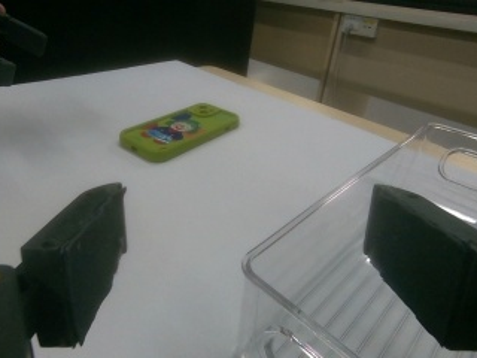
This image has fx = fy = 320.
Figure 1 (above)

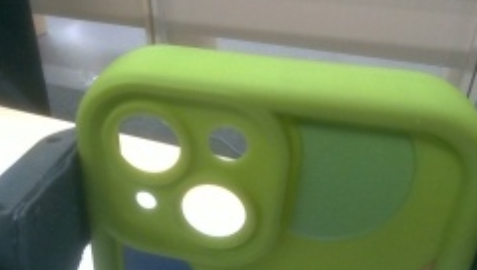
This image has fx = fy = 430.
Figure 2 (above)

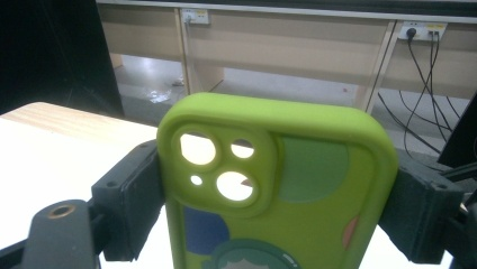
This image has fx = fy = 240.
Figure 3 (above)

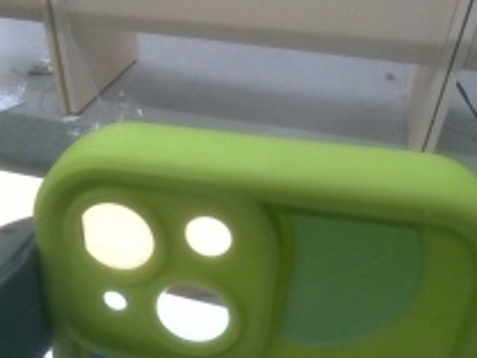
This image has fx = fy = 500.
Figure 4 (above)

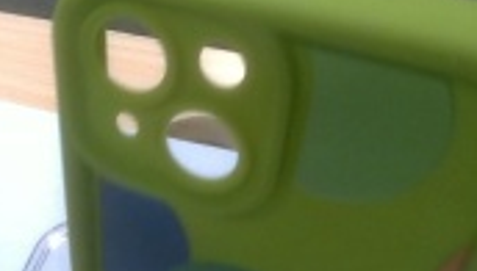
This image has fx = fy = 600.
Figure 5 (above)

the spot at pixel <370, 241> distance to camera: 94 mm
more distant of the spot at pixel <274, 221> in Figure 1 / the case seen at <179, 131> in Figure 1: the case seen at <179, 131> in Figure 1
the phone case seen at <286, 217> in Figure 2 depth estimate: 85 mm
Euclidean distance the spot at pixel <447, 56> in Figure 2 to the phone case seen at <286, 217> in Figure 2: 1587 mm
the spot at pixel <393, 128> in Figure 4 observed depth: 1814 mm
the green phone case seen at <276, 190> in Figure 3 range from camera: 84 mm
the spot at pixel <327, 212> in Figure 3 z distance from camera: 84 mm
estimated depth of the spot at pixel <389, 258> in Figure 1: 95 mm
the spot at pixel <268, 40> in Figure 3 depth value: 1459 mm
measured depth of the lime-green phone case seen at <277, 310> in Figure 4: 83 mm
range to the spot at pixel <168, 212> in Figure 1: 280 mm
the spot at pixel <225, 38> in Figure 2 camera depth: 1712 mm
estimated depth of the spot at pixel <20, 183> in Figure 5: 255 mm
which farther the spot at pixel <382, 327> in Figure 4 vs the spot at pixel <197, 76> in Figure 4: the spot at pixel <197, 76> in Figure 4
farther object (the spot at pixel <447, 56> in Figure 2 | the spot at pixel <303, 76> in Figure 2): the spot at pixel <447, 56> in Figure 2
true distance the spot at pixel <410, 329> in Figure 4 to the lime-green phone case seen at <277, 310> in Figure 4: 22 mm
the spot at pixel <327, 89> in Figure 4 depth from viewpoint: 2047 mm
